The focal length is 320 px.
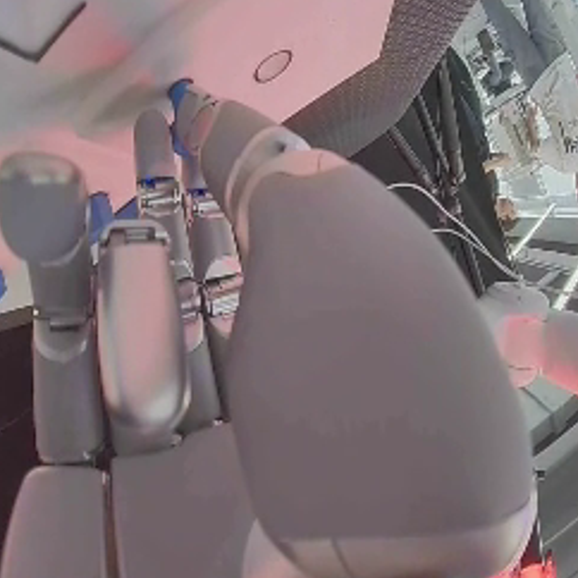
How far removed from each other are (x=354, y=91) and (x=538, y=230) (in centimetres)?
551.2

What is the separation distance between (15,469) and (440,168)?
112.9cm

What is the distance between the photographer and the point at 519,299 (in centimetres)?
39.6

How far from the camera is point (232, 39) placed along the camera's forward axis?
11.3 cm

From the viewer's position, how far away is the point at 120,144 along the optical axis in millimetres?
133

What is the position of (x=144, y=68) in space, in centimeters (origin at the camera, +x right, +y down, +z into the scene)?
(-5.3, -6.3, 9.8)

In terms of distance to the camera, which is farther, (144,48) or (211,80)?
(211,80)

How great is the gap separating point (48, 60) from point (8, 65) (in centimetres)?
1.3

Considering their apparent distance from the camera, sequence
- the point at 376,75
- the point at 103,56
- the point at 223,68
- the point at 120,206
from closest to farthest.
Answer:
the point at 103,56 → the point at 223,68 → the point at 120,206 → the point at 376,75

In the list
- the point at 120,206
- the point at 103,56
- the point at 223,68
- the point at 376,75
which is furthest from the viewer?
the point at 376,75

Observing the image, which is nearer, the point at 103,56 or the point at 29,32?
the point at 29,32

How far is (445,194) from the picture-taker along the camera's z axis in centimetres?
65.7

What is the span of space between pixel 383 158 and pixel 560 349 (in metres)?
0.465

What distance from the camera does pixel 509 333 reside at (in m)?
0.394

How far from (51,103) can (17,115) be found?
0.041ft

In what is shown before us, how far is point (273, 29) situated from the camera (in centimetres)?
12.3

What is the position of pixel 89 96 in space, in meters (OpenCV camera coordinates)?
(-0.073, -0.053, 0.094)

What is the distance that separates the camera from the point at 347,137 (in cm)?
44.9

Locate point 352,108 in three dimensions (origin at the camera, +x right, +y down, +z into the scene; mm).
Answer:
(71, -156, 326)

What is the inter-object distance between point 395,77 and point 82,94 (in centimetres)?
31.5

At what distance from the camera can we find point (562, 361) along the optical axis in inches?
14.05

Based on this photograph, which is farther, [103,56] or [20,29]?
[103,56]

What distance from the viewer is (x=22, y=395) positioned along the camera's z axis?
24.90 inches
